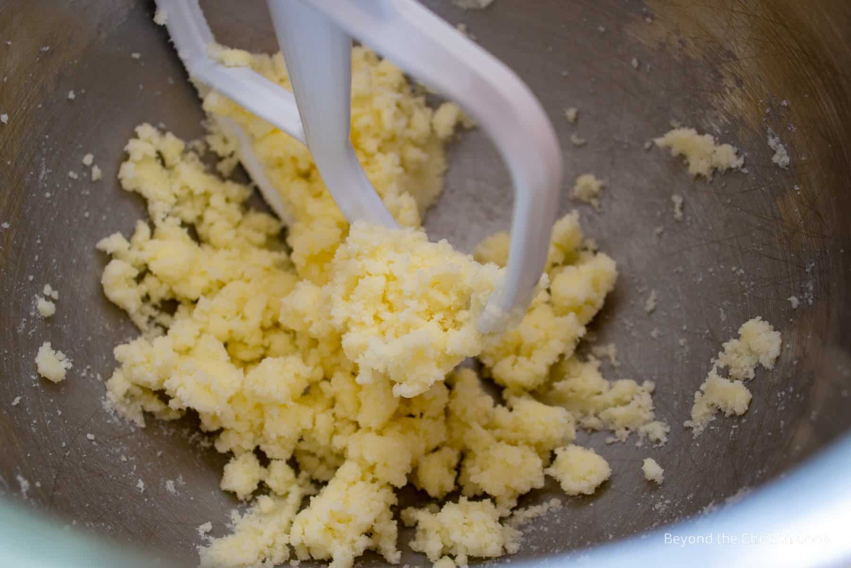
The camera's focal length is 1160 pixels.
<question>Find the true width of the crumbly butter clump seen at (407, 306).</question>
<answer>4.6 cm</answer>
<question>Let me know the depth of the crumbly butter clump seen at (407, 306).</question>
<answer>31.4 cm</answer>
